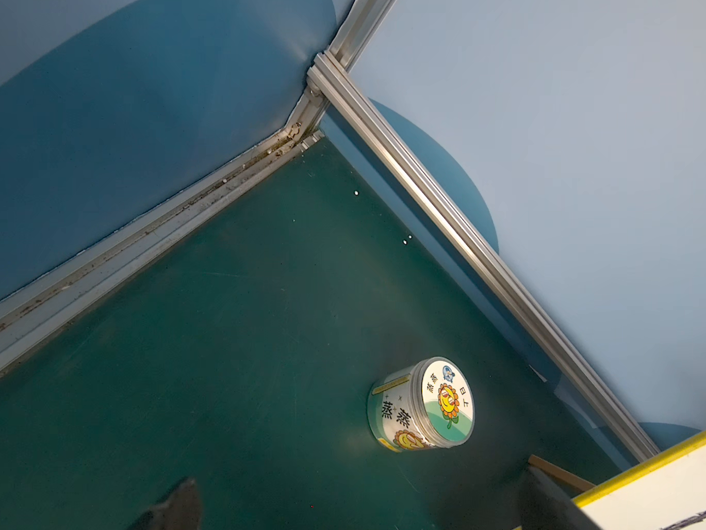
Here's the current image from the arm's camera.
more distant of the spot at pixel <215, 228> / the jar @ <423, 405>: spot at pixel <215, 228>
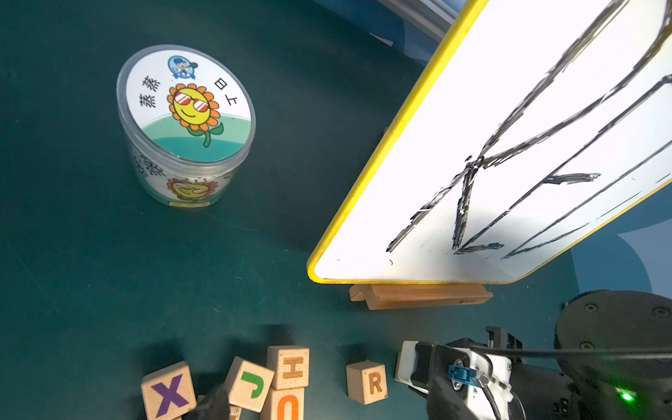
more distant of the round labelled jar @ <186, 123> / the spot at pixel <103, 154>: spot at pixel <103, 154>
